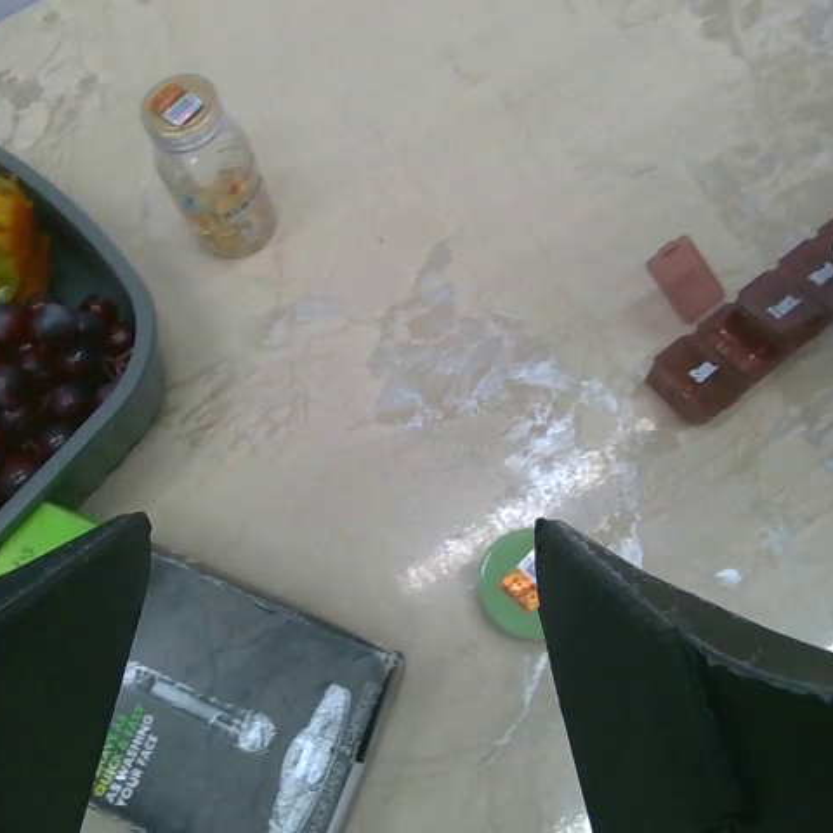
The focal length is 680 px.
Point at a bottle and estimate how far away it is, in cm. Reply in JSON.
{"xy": [205, 163], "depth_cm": 33.9}
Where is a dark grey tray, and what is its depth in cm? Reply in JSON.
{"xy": [91, 250], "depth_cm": 35.0}
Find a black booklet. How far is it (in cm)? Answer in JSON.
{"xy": [249, 710], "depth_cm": 26.4}
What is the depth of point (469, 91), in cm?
43.0
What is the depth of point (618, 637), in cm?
9.9
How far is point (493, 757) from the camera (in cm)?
29.5
